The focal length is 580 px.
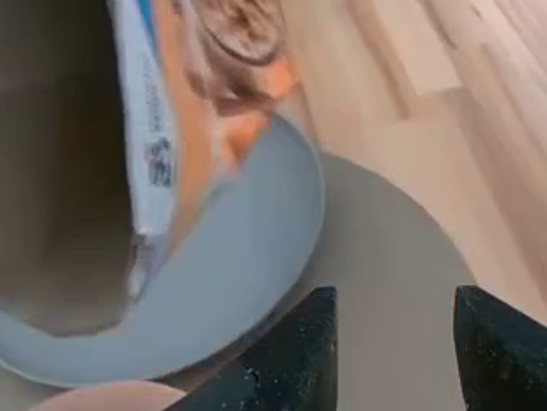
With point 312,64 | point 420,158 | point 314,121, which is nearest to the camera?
point 420,158

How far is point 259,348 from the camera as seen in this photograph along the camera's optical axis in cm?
8.0

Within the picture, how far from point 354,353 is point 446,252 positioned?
0.309ft

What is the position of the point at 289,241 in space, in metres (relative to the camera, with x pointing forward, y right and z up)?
(0.403, 0.012, -0.025)

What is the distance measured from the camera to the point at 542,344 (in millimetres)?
75

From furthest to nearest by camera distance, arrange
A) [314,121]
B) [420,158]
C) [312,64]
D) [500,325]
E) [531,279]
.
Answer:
[312,64]
[314,121]
[420,158]
[531,279]
[500,325]

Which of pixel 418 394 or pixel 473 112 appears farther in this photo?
pixel 473 112

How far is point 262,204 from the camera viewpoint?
432mm

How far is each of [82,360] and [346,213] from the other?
19.7 cm

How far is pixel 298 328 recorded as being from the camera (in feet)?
0.28

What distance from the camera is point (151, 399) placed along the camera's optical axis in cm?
29.4

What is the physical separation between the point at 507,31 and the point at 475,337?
1.644 ft

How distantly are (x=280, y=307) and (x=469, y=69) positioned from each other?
0.905 ft

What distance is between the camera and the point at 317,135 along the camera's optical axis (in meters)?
0.48

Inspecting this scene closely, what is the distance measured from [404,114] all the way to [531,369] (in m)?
0.42

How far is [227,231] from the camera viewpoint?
1.388ft

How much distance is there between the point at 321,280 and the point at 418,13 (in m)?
0.32

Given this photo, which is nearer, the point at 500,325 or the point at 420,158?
the point at 500,325

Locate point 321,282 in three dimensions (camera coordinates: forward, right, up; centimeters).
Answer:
(38.1, 3.3, -5.1)

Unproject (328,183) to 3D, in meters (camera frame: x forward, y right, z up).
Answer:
(0.436, 0.043, 0.017)

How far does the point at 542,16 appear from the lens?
0.52 meters

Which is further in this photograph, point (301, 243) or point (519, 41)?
point (519, 41)

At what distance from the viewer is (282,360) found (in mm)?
75
